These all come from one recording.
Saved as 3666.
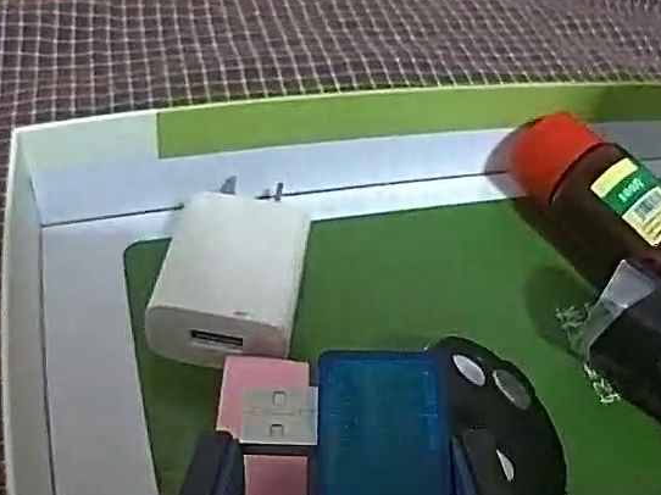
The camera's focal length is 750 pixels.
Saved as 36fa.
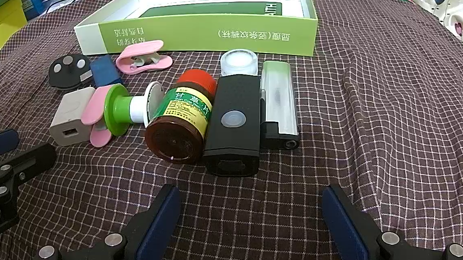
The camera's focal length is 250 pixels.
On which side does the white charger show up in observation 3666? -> left
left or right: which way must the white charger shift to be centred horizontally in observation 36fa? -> right
